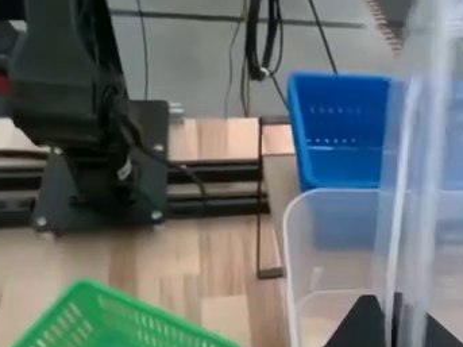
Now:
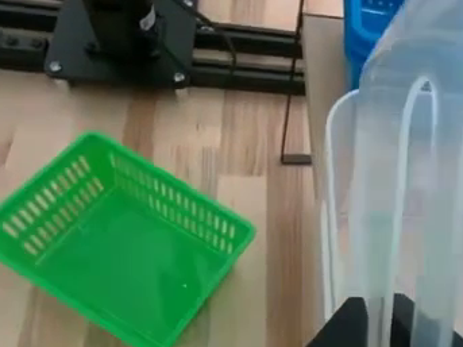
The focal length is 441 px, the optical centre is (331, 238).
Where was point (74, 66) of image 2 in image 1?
[59, 219]
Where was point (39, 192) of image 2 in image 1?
[33, 344]
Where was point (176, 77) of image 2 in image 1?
[153, 215]
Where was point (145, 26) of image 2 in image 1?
[122, 175]
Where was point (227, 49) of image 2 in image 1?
[197, 183]
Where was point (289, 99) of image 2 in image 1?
[258, 217]
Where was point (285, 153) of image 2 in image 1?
[260, 268]
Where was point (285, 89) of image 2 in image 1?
[254, 210]
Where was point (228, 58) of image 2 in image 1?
[199, 192]
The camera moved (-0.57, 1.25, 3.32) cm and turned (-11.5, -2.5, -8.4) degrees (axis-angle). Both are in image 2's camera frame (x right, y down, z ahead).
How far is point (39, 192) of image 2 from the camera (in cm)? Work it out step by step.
Match in image 1: (33, 344)
Lens distortion: small
With the camera's turn undone = (33, 344) rotated by (11.5, 2.5, 8.4) degrees = (60, 211)
Shift in x = 60 − 39 = 21 px
Pixels from centre = 60 − 331 = -271 px
Depth = (focal length × move right − pixels from centre × move ahead) ÷ shift = (441 × (-0.57) − (-271) × 3.32) ÷ 21 = (-251.37 − (-899.72)) ÷ 21 = 648.35 ÷ 21 = 30.9 cm
